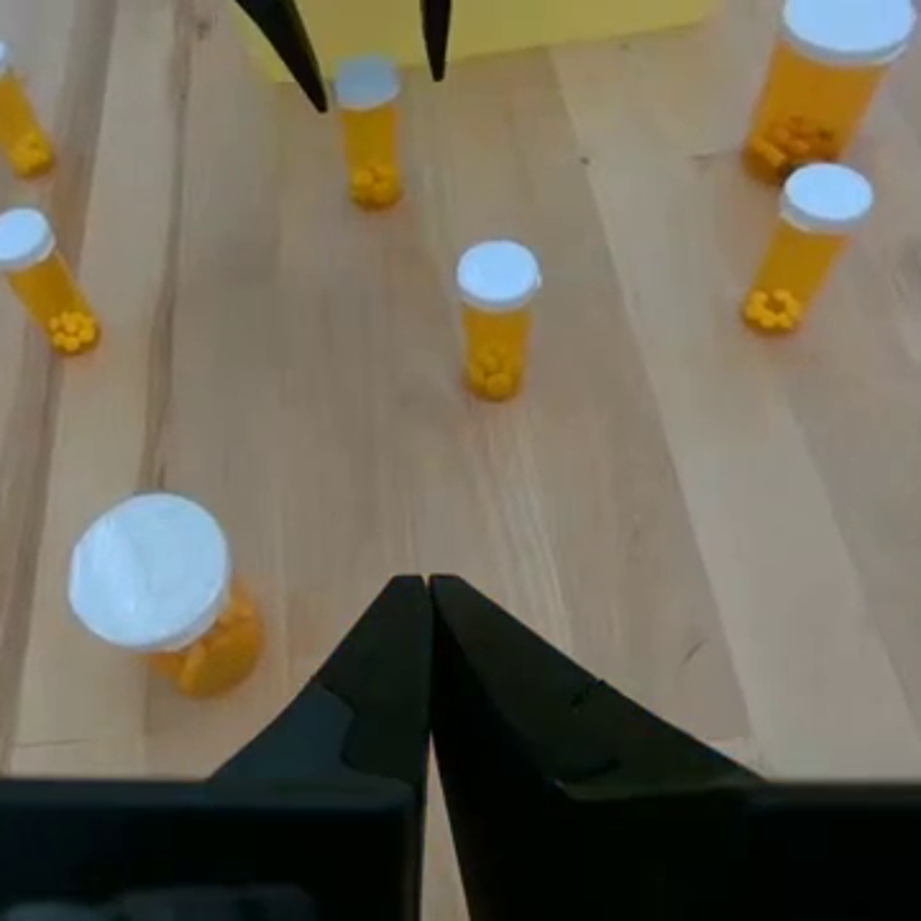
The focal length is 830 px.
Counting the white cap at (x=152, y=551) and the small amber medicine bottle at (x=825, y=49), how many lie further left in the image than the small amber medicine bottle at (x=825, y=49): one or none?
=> one
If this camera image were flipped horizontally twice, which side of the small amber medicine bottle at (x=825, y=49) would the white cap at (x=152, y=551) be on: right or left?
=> left
